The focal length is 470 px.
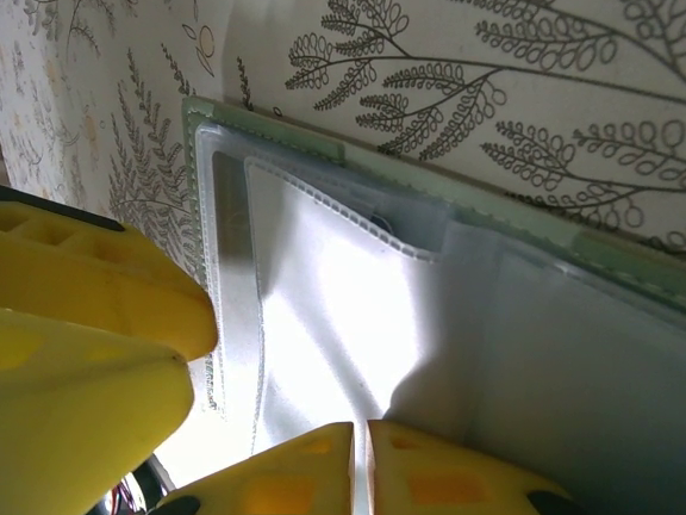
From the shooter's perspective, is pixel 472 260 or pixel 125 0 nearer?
pixel 472 260

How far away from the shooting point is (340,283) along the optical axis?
0.308ft

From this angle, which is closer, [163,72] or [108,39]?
[163,72]

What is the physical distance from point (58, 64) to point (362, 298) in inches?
8.77

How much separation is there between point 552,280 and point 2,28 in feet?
1.238

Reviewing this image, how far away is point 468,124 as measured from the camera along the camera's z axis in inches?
2.67

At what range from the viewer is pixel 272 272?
0.378ft

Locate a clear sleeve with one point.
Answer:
[341, 327]

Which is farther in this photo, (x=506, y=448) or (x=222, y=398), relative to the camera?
(x=222, y=398)

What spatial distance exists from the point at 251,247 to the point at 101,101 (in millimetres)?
121

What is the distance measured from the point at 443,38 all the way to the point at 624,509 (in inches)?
2.77

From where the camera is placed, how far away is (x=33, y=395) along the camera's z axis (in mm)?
66

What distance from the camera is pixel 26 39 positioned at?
0.264 m

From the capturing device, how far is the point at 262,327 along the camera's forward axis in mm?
128

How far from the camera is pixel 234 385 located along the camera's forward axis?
6.16 inches

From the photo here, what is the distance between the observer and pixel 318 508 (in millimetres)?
60

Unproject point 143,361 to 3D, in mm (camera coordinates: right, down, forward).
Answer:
(-34, 18, 80)

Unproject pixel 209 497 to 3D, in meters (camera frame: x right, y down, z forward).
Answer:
(-0.018, 0.033, 0.063)
